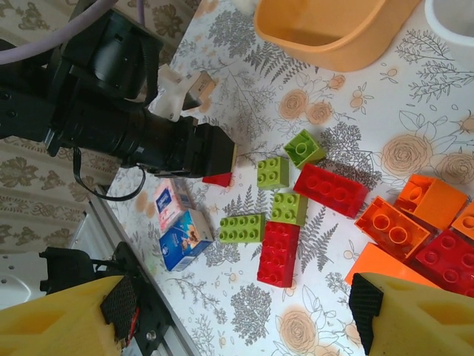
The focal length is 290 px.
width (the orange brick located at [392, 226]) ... 1.2 in.
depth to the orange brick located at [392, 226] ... 9.1 in.
